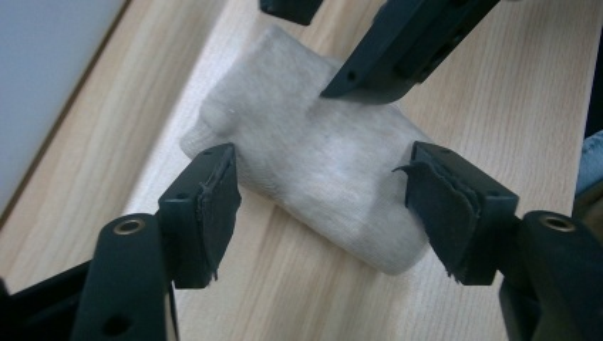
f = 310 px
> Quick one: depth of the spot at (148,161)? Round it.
roughly 5 in
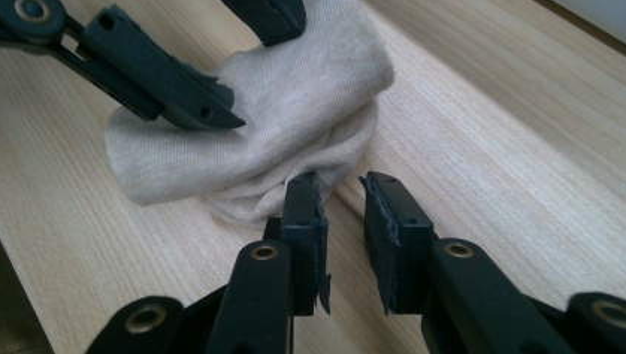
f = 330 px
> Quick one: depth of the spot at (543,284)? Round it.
roughly 4 in
